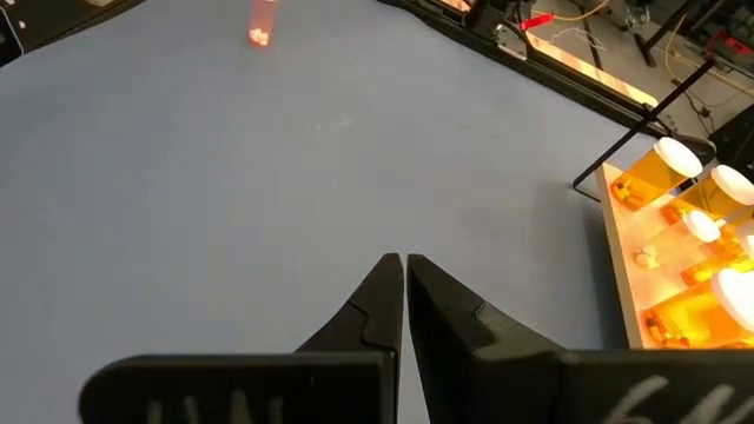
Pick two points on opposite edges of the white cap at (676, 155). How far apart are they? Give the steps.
Physical size ≈ 4.4 cm
Edge pixels: (660, 139), (696, 175)
Size in the image = √((696 − 660)² + (175 − 139)²) = 51 px
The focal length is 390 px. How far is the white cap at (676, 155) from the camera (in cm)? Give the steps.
Depth = focal length × physical size / size in the image = 390 × 4.4 / 51 = 33.6 cm
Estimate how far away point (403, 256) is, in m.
0.31
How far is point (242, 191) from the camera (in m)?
0.30
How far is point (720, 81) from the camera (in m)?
3.78
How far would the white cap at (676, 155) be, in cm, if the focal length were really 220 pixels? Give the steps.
Depth = focal length × physical size / size in the image = 220 × 4.4 / 51 = 19.0 cm
